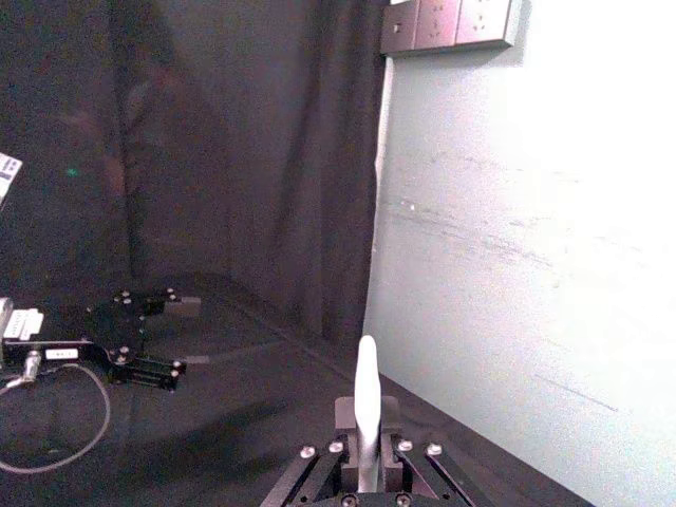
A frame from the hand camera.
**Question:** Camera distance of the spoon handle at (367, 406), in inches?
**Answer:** It's 5.6 in away.

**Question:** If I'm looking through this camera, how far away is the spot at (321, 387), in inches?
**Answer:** I'd estimate 20.2 in.

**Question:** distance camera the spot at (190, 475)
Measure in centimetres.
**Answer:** I'd say 36.2 cm.

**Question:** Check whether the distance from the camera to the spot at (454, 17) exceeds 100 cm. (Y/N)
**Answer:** N

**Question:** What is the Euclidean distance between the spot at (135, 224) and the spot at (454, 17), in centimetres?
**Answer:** Straight line: 68.6 cm.

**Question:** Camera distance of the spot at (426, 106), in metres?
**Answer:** It's about 0.818 m away.

